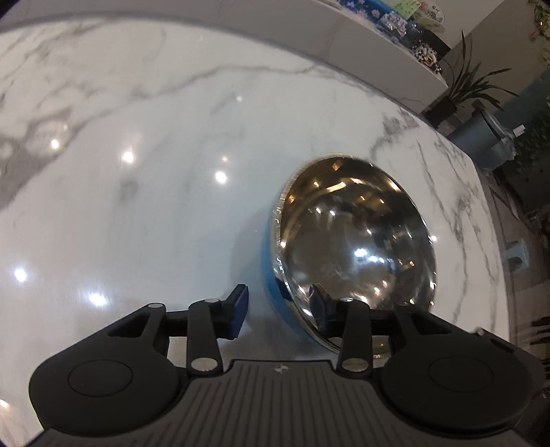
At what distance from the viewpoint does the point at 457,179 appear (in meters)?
0.394

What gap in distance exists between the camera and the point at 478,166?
156.0cm

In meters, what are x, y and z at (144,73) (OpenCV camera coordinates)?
(-0.143, -0.164, 0.206)

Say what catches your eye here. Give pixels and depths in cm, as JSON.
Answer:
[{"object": "bowl", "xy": [354, 248], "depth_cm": 17.5}, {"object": "round marble table", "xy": [138, 172], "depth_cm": 17.3}, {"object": "potted plant", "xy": [471, 83], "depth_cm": 107.7}]

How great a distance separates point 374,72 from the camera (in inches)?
44.80

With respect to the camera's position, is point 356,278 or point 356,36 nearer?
point 356,278

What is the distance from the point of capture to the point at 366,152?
0.955ft

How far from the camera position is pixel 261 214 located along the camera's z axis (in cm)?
20.3

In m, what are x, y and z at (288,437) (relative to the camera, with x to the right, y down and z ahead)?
(0.002, 0.042, 0.038)

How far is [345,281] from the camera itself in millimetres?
167

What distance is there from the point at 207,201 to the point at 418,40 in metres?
1.565

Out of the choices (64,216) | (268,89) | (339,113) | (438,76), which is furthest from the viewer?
(438,76)

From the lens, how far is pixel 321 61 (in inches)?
44.27

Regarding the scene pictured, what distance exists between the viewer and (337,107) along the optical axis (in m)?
0.304

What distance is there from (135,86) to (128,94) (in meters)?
0.014

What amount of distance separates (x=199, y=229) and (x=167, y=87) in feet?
0.512

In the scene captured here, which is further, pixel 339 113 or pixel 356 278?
pixel 339 113

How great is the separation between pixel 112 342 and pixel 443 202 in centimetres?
41.4
